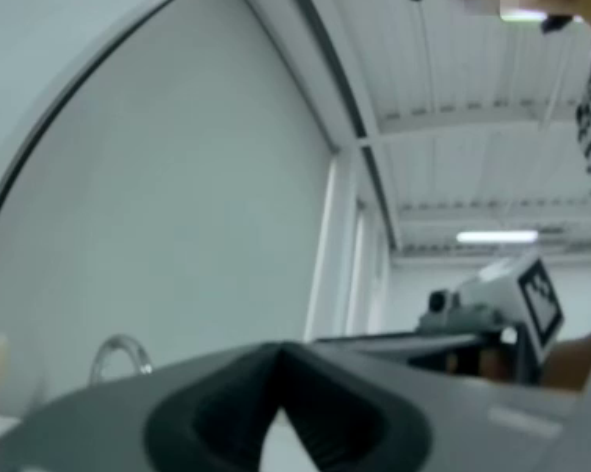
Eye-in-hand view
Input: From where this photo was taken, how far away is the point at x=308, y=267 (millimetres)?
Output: 1474 mm
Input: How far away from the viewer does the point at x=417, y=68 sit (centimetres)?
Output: 142.2 cm
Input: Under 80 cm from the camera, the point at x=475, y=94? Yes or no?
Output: no
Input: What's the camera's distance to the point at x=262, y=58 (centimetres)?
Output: 103.5 cm
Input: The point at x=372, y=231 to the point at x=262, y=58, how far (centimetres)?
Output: 207.9 cm
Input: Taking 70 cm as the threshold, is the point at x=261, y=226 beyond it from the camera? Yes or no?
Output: yes
